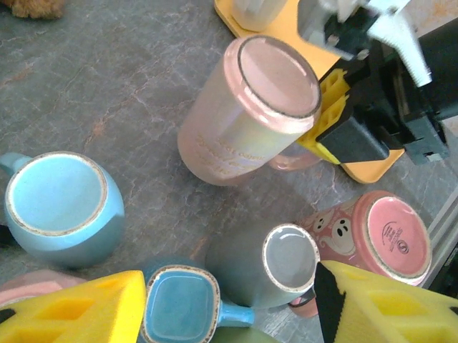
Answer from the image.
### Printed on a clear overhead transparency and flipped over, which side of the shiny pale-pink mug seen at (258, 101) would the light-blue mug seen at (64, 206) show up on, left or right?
right

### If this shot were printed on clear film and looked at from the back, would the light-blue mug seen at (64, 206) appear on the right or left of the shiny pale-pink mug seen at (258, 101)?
right

